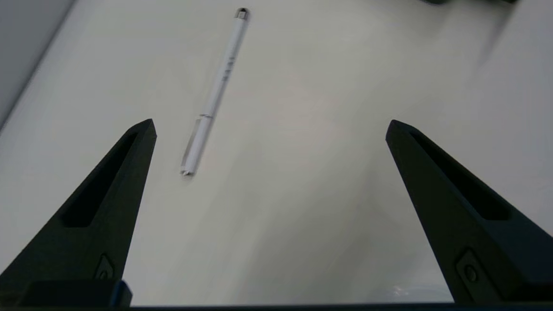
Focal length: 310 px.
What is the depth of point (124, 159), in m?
0.096
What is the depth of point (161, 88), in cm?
25.3
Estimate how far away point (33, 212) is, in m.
0.258
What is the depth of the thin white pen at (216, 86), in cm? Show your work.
Actual size ≈ 14.3 cm
Edges: (185, 175), (245, 8)
Size in the image = √((245 − 185)² + (175 − 8)²) = 177 px
Depth = focal length × actual size ÷ size in the image = 310 × 14.3 ÷ 177 = 25.0 cm
